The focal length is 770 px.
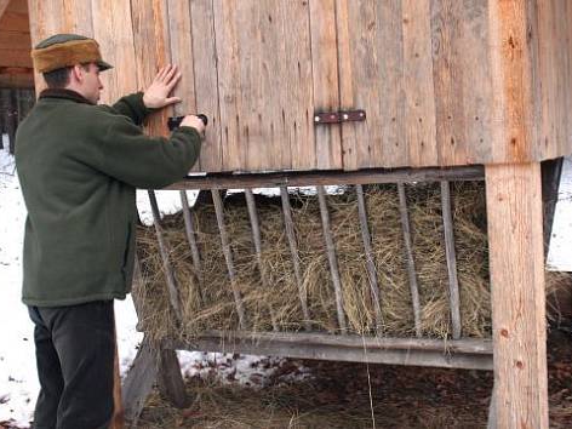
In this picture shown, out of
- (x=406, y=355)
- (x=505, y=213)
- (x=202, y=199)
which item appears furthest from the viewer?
(x=202, y=199)

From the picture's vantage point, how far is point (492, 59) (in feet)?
11.4

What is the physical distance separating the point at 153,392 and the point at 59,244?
10.1ft

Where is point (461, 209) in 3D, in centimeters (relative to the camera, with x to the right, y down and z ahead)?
(95, -3, 419)

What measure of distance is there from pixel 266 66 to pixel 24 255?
1.51 m

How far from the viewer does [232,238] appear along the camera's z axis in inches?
187

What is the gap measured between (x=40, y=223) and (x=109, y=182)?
36 cm

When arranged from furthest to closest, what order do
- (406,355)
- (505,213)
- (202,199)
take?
(202,199), (406,355), (505,213)

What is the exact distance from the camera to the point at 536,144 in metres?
3.49

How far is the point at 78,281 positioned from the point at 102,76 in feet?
4.90

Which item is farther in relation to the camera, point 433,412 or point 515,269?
point 433,412

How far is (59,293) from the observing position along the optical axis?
136 inches

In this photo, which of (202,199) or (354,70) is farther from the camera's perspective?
(202,199)

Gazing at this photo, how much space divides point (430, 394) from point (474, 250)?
8.05 ft

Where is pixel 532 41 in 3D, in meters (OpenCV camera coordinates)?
(1.11, -0.78, 3.46)

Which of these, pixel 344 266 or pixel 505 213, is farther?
pixel 344 266

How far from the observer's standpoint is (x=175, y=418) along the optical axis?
5.72m

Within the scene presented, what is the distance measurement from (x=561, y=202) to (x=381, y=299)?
13.0 meters

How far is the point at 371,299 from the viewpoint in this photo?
4.38 m

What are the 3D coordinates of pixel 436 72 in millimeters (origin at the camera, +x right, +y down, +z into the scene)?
(702, -662, 3577)

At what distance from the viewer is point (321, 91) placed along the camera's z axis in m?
3.82

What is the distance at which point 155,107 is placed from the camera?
13.5 feet

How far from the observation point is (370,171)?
398 cm
